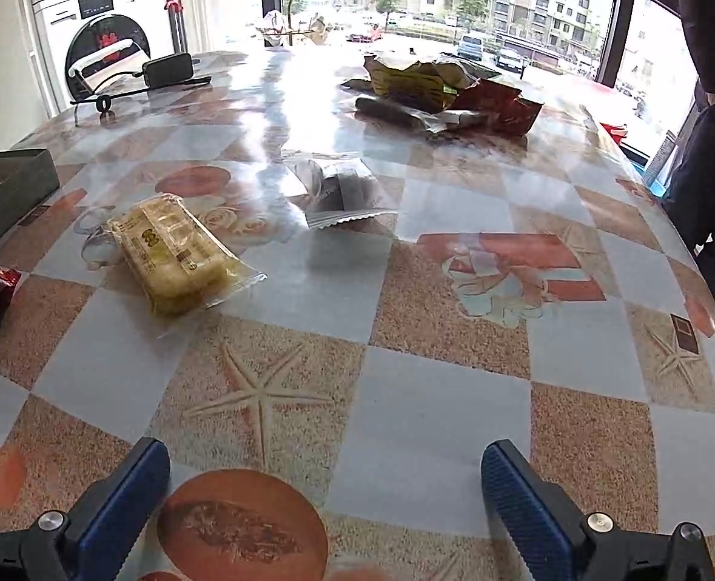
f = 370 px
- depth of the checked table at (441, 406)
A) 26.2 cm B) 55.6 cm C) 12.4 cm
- C
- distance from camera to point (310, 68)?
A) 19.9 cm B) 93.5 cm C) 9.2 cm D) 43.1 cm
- D
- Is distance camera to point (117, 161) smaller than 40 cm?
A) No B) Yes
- B
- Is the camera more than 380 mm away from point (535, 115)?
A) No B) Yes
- A
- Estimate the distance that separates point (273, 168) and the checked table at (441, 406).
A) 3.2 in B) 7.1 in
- B
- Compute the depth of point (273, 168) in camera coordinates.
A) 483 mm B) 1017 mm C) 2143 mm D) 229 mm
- D
